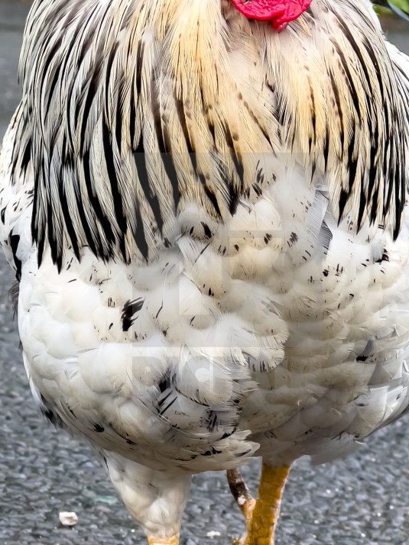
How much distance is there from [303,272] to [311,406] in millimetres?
362

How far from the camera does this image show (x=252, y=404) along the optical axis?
2.39 m

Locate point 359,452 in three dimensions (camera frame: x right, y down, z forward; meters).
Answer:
(0.49, 0.56, 3.99)

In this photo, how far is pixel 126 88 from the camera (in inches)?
89.5

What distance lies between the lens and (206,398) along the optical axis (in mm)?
2336

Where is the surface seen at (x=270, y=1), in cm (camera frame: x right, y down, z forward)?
(11, -46, 216)

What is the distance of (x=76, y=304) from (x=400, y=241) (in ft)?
2.09

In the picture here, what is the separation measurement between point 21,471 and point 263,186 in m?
1.67

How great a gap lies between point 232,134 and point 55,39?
1.74ft

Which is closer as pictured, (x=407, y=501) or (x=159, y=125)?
(x=159, y=125)

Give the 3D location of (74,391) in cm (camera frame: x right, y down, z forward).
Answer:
(-25, 23, 244)

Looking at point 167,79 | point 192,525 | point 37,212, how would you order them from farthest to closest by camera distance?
point 192,525 > point 37,212 > point 167,79

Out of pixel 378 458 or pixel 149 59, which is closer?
pixel 149 59

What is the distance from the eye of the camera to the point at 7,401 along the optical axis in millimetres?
4002

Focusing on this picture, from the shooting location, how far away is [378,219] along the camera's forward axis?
2.39m

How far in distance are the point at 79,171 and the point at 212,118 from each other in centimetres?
36

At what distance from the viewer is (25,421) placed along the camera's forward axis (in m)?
3.90

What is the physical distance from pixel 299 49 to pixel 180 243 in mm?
402

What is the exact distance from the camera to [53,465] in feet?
12.0

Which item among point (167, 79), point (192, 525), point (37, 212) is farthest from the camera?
point (192, 525)

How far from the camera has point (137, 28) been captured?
2237 millimetres

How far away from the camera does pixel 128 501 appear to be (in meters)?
2.67

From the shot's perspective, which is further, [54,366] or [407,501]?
[407,501]
